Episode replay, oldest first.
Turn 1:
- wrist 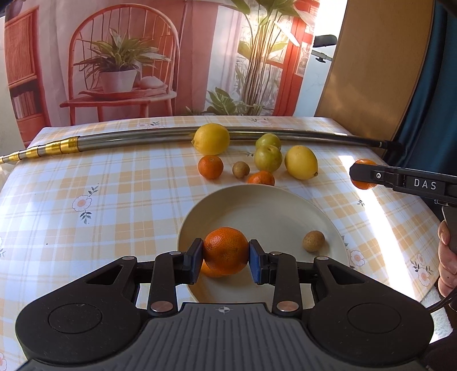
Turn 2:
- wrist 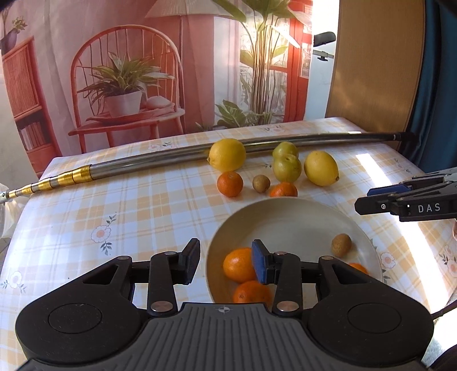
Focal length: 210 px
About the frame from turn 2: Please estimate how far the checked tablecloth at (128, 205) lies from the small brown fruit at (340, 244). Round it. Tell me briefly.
About 12 inches, straight-line.
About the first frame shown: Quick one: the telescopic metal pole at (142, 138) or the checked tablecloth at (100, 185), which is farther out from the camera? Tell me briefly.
The telescopic metal pole.
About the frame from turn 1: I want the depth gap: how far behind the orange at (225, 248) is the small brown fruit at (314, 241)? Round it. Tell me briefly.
by 4 inches
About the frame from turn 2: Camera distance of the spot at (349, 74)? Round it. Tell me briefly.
Around 22 inches.
